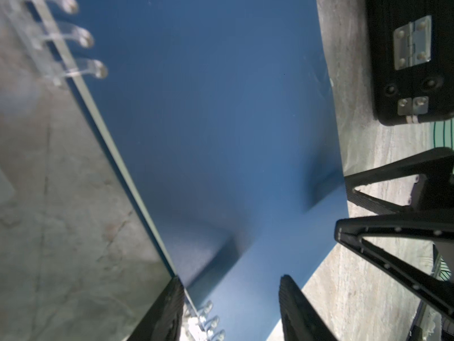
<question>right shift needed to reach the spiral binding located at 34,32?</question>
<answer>No.</answer>
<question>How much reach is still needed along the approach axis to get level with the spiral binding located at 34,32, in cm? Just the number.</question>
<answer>1.2</answer>
